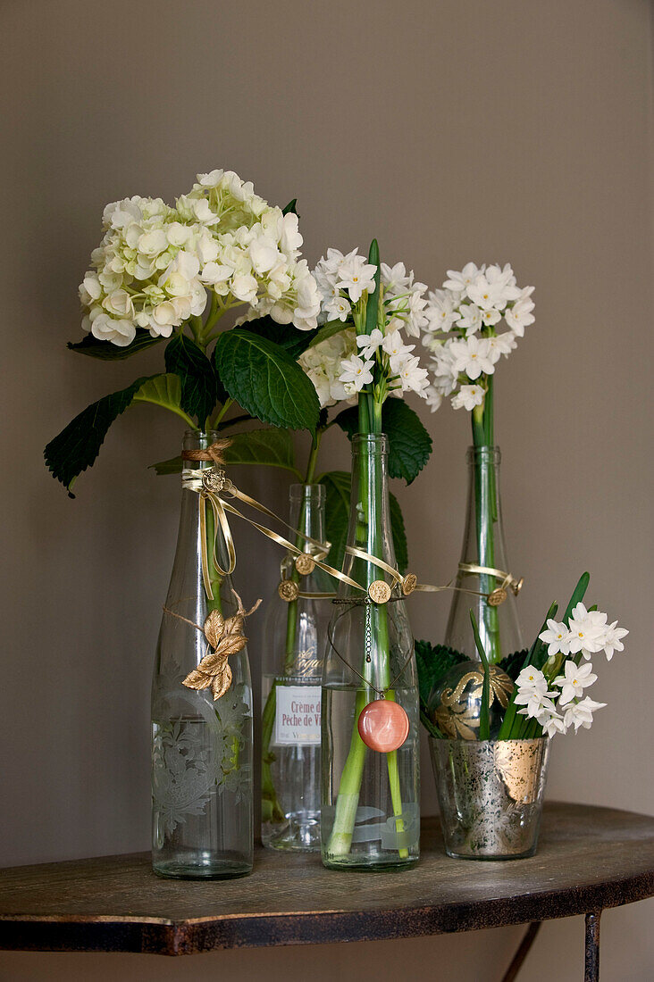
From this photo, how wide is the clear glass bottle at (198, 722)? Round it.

7 cm

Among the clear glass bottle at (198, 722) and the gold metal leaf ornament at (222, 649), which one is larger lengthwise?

the clear glass bottle

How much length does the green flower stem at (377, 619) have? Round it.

43 cm

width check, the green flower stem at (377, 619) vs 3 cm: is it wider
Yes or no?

no

